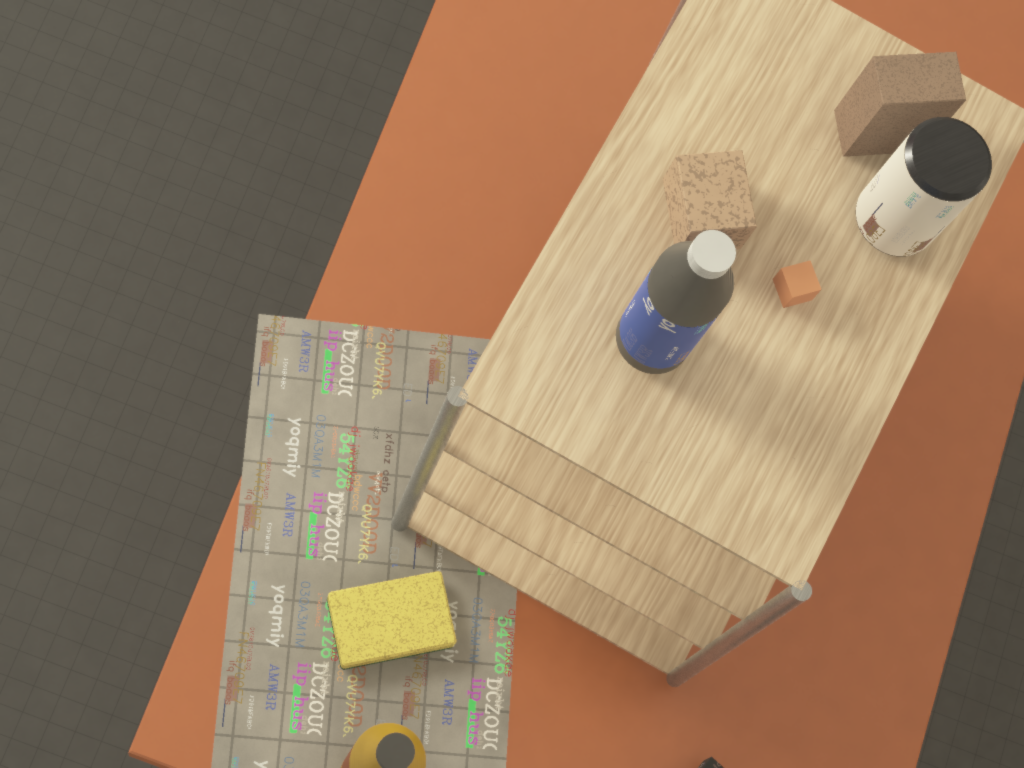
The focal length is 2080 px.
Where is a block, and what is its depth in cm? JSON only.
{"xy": [796, 284], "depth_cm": 156.3}
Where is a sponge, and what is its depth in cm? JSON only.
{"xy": [391, 620], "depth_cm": 185.0}
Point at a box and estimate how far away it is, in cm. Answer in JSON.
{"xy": [897, 100], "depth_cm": 153.8}
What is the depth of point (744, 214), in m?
1.547
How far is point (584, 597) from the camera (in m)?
1.903
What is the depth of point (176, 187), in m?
2.770
